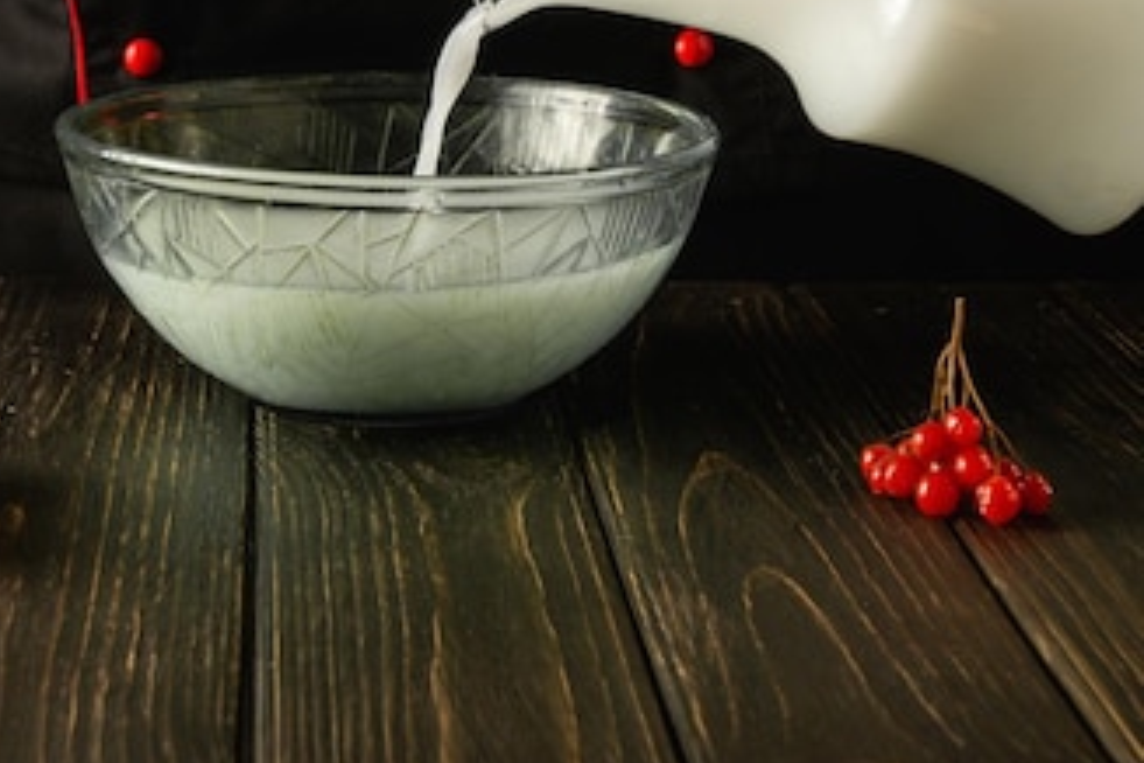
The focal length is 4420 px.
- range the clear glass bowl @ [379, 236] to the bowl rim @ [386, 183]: 0.02 meters.
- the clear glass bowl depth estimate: 1.21 meters.
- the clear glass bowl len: 0.17 meters.
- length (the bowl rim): 0.18 meters.
